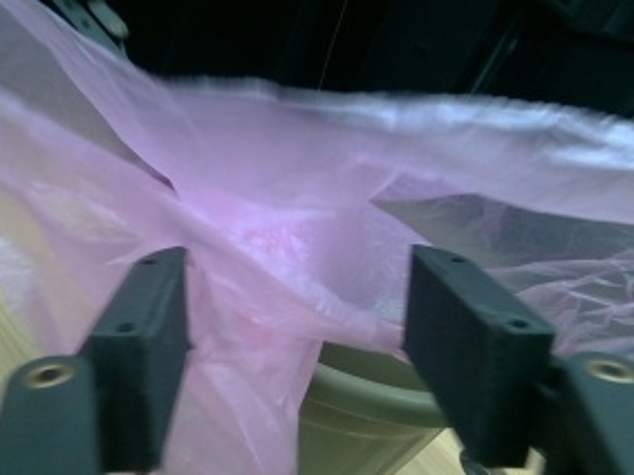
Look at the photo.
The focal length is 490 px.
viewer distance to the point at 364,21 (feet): 4.9
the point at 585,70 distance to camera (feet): 5.8
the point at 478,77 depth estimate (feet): 6.6
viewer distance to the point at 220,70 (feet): 4.9
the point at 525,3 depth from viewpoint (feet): 6.0
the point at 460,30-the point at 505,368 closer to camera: point at 505,368
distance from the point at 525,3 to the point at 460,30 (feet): 1.6
